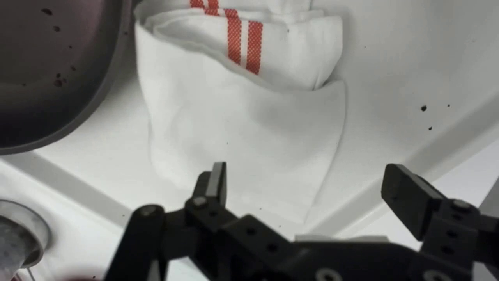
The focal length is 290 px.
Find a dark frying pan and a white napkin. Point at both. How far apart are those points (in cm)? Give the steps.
Dark frying pan: pixel (63, 35), depth ≈ 23.3 cm
White napkin: pixel (234, 116), depth ≈ 23.7 cm
Gap across the image ≈ 15.4 cm
Depth gap = 23.7 - 23.3 = 0.4 cm
Distance = sqrt(gap across the image^2 + depth gap^2) = sqrt(15.4^2 + 0.4^2) = 15.4 cm
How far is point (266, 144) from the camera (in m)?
0.263
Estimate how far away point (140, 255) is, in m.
0.087
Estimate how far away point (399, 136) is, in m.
0.259
